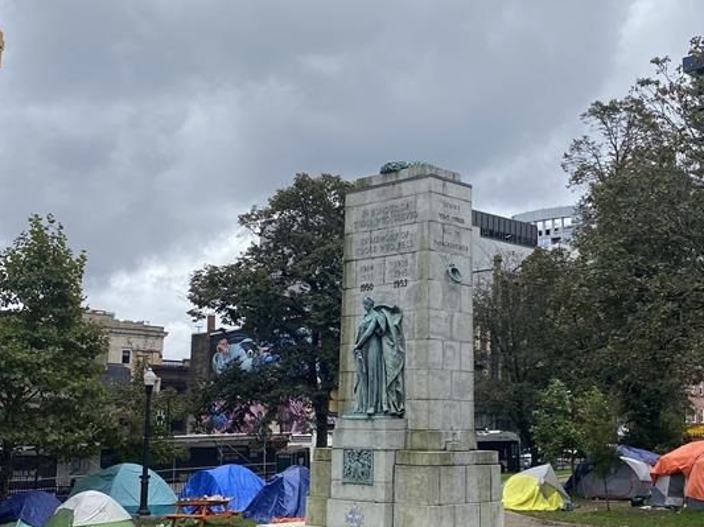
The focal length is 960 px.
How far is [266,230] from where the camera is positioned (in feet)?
131

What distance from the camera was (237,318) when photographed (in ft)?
127

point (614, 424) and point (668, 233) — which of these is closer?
point (668, 233)

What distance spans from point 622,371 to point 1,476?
1832 centimetres

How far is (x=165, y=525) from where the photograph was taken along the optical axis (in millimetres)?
24115

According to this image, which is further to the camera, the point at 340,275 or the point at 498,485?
the point at 340,275

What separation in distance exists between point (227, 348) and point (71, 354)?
45.3 metres

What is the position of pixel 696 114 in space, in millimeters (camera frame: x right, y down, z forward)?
(8695, -3758, 23883)

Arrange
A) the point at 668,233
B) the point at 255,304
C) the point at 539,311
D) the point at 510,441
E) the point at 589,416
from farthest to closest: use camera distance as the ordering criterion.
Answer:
the point at 510,441 → the point at 539,311 → the point at 255,304 → the point at 589,416 → the point at 668,233

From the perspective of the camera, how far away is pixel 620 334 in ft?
80.5

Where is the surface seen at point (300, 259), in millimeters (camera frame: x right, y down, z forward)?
(-2016, -140, 38395)

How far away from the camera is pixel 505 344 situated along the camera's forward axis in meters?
47.1

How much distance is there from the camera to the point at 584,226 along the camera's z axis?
28882 mm

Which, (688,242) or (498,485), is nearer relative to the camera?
(498,485)

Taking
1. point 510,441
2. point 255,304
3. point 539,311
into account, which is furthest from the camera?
point 510,441

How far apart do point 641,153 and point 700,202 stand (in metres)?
2.51

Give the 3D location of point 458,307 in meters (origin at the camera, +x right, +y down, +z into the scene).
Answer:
(1.92, 0.78, 17.03)

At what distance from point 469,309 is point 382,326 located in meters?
1.76

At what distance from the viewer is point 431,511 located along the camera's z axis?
1538 centimetres

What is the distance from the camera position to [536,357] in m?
45.5

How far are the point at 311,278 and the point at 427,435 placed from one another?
22071mm

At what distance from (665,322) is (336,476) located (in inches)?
426

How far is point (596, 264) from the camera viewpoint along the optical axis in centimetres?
2444
